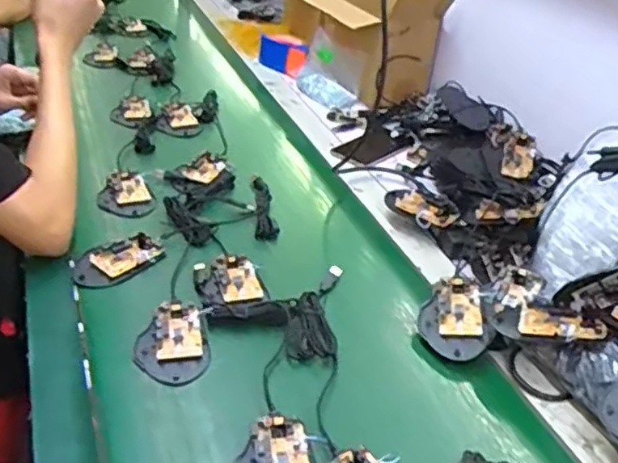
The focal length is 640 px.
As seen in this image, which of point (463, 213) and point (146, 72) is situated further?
point (146, 72)

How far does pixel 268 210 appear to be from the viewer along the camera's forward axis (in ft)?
2.87

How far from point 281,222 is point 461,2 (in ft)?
1.86

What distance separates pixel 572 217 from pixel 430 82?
1.866ft

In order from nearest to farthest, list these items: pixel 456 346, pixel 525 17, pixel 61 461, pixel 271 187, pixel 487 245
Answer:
pixel 61 461, pixel 456 346, pixel 487 245, pixel 271 187, pixel 525 17

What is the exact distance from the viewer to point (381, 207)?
920mm

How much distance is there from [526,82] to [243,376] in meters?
0.80

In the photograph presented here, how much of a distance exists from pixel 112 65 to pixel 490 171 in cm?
77.5

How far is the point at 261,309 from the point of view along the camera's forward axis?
692 millimetres

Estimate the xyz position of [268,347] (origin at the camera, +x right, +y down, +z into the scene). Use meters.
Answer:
(-0.041, 0.119, 0.656)

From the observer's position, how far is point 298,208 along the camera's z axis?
90.8 centimetres

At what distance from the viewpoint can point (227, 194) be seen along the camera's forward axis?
89.8 centimetres

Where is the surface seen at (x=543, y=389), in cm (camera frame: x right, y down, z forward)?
(23.5, 15.9, 64.4)

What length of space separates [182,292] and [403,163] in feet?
1.54

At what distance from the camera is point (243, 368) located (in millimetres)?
636

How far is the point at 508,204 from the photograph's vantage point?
80.1cm

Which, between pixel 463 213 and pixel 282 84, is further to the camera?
pixel 282 84

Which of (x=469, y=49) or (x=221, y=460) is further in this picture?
(x=469, y=49)

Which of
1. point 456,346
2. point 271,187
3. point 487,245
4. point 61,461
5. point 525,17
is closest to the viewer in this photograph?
point 61,461

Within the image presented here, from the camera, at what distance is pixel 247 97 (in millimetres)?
1309

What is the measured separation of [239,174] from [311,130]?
0.21 meters

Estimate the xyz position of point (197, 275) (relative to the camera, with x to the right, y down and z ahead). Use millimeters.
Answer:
(-128, 51, 739)

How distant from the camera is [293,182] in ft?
3.09
